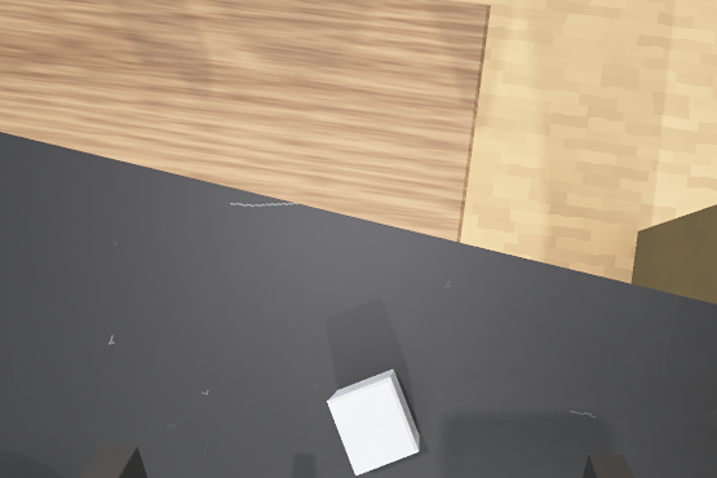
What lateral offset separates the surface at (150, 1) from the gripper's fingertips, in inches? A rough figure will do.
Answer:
left 5 in
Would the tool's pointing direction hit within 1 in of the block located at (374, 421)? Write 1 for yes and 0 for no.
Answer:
0
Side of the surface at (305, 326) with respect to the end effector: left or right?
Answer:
left
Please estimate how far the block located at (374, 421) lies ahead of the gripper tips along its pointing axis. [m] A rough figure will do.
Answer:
about 0.08 m
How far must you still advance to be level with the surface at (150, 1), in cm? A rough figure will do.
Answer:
about 21 cm
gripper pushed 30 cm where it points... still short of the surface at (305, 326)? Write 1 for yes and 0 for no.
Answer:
0
